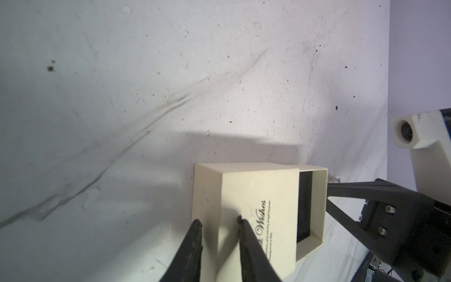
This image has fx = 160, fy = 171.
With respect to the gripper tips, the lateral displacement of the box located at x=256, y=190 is 22 mm right.
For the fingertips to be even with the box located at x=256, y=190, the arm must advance 16 mm.
